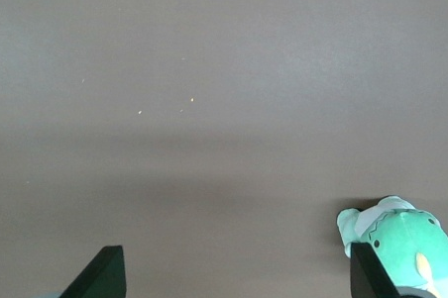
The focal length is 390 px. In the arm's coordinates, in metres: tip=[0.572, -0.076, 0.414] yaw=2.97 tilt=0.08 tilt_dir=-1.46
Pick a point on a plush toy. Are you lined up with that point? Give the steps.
Plush toy: at (409, 241)
Where the gripper would land: (260, 141)
Error right in the picture ≈ 0.163 m
Error up in the picture ≈ -0.090 m
Picture right, in the arm's axes = (cos(yaw), sin(yaw)) = (cos(2.97), sin(2.97)) = (-0.985, 0.171)
Picture up, in the arm's axes = (-sin(yaw), cos(yaw)) = (-0.171, -0.985)
Move = error right × picture right + error up × picture up = 0.163 × (-0.985, 0.171) + (-0.090) × (-0.171, -0.985) = (-0.145, 0.117) m
Target = tip + move = (0.572, -0.076) + (-0.145, 0.117) = (0.427, 0.041) m
Length of the move = √((-0.145)² + 0.117²) = 0.186 m
Lined up (within 0.02 m)? 0.186 ≥ 0.02, so no
